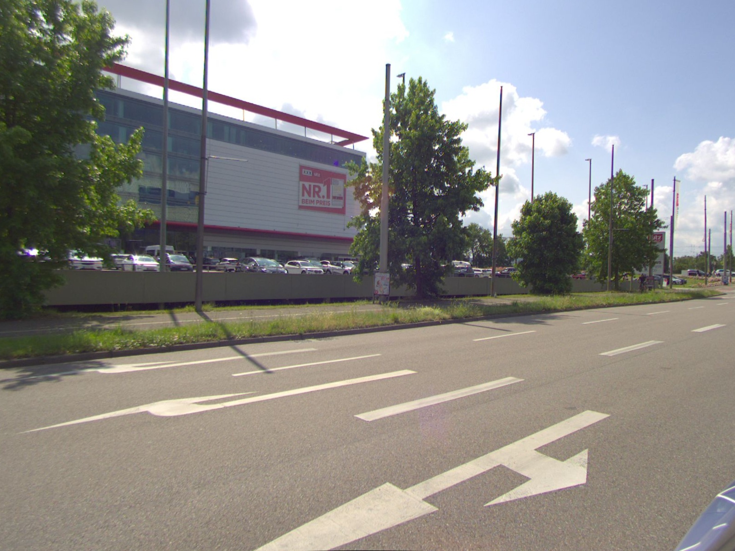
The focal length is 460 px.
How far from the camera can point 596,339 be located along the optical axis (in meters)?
10.6

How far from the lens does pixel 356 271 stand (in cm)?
2161

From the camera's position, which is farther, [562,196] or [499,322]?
[562,196]

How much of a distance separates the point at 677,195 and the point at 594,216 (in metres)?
13.0

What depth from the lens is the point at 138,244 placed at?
215ft

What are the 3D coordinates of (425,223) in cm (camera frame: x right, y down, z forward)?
(274, -235, 2141)

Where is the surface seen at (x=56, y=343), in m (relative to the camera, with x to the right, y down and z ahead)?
(-5.48, 1.15, 8.04)

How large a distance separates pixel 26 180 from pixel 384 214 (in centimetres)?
1200

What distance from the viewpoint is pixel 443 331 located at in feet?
39.5

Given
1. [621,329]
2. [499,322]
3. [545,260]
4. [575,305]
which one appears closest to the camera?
[621,329]

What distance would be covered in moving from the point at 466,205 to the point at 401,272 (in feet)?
15.3

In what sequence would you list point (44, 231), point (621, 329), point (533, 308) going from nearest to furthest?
1. point (44, 231)
2. point (621, 329)
3. point (533, 308)

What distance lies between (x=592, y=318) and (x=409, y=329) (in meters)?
7.40

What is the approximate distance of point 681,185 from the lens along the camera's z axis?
47368mm

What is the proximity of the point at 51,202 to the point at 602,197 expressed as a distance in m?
39.8

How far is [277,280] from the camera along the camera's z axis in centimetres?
2314

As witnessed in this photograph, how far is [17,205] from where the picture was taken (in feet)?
37.0

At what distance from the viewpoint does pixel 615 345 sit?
9609 mm

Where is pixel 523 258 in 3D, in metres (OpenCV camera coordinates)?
(10.76, -1.10, 31.38)

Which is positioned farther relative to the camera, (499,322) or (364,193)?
(364,193)

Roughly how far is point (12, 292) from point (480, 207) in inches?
653

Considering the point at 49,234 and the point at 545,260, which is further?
the point at 545,260

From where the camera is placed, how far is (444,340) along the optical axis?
10425mm
